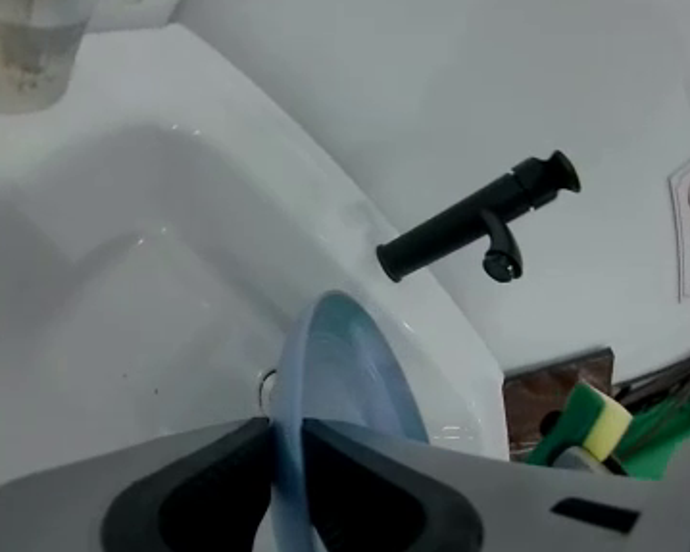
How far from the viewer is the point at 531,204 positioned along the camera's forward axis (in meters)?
0.24

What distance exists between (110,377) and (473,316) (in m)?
0.48

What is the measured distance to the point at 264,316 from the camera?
0.963 feet

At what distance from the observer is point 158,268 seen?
0.737 ft

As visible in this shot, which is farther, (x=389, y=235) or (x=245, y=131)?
(x=389, y=235)

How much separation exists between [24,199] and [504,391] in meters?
0.66

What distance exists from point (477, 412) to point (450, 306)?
15.1cm

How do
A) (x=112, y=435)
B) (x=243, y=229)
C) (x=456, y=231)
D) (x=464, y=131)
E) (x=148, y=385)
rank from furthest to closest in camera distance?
(x=464, y=131), (x=456, y=231), (x=243, y=229), (x=148, y=385), (x=112, y=435)

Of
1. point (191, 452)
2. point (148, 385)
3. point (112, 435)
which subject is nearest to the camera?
point (191, 452)

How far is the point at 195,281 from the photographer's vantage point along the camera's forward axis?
24.9 cm

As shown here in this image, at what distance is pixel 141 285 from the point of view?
20.8cm

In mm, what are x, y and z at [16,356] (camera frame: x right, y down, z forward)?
(-213, 55, 112)

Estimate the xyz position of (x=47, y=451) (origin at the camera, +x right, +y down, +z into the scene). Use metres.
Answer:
(-0.192, 0.121, 0.111)

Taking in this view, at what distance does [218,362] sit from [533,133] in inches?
16.41

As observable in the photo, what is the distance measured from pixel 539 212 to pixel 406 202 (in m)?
0.17

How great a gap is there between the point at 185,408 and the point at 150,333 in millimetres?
70

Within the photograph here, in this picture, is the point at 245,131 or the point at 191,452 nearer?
the point at 191,452

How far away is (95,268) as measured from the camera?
17.7 cm

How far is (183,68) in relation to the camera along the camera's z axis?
204 mm

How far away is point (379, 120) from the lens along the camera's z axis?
315 millimetres

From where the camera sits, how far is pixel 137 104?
6.06 inches

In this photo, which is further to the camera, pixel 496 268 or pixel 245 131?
pixel 245 131

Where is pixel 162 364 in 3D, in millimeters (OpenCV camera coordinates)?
(-147, 74, 201)
